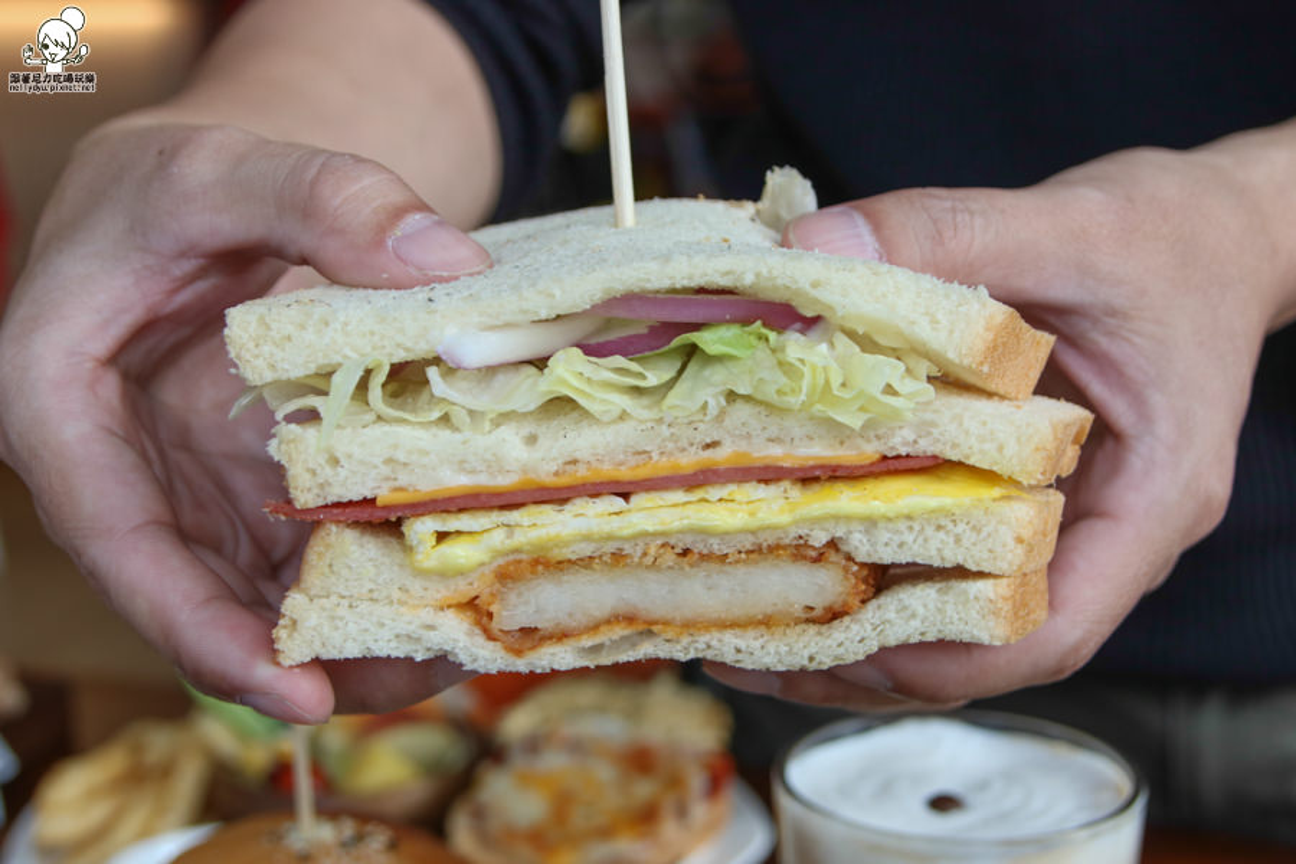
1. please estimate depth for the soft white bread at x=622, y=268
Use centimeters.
26.7 centimeters
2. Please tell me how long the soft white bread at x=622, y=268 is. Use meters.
0.120 meters
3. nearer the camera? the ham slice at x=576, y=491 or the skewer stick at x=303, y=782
The ham slice
